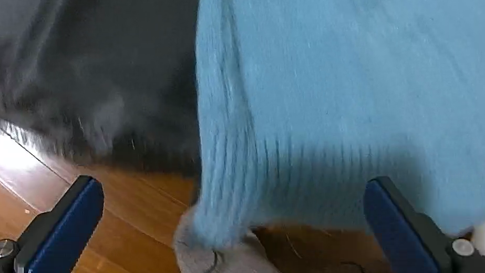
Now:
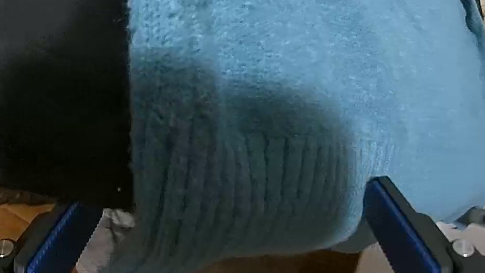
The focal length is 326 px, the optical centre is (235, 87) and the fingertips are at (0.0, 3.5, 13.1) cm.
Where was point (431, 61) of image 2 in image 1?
[457, 78]
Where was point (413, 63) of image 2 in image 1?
[431, 84]
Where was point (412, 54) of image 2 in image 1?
[430, 77]
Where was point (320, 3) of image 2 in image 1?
[326, 52]
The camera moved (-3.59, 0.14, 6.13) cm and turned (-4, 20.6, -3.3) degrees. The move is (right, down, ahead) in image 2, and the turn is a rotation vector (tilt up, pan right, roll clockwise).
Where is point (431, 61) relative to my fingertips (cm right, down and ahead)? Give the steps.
In image 1: (457, 78)
Lens distortion: too large to triangulate
Depth ~ 18.9 cm
Right of the camera ~ 13.1 cm
Down from the camera ~ -1.7 cm
From the fingertips = (right, down, depth) - fingertips = (13.1, -1.7, 18.9) - (0.0, 3.5, 13.1) = (13.1, -5.2, 5.8) cm
If I closed now, would that point be between the fingertips? no
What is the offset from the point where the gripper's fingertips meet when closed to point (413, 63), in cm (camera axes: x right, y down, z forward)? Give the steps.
In image 1: (431, 84)
Lens distortion: too large to triangulate
Depth ~ 16.5 cm
Right of the camera ~ 10.2 cm
Down from the camera ~ -1.3 cm
From the fingertips = (right, down, depth) - fingertips = (10.2, -1.3, 16.5) - (0.0, 3.5, 13.1) = (10.2, -4.8, 3.4) cm
If I closed now, would that point be between the fingertips? no
